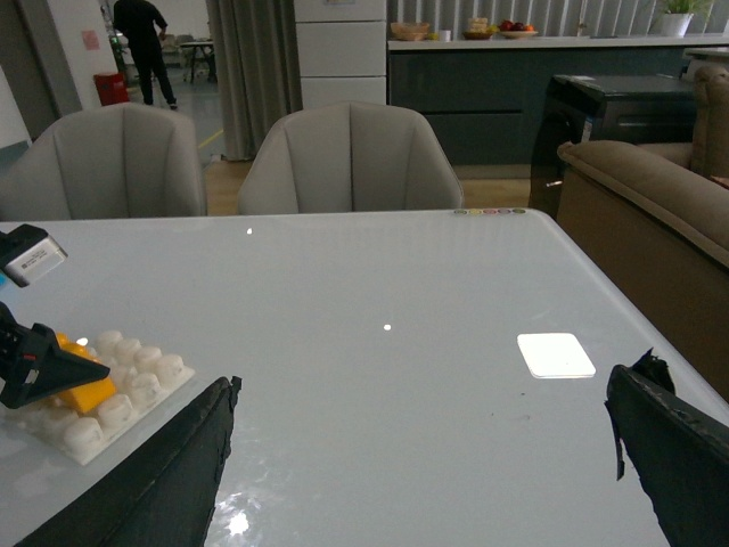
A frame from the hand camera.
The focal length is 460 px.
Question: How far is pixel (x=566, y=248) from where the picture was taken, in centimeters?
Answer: The depth is 75.1cm.

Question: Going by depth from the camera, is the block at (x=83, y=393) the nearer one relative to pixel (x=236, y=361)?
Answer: yes

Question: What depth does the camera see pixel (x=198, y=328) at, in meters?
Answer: About 0.571m from the camera.

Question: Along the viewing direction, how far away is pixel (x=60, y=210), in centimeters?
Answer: I'd estimate 102.1cm.

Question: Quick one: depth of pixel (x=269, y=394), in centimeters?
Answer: I'd estimate 46.4cm.

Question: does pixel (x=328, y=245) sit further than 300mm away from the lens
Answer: yes

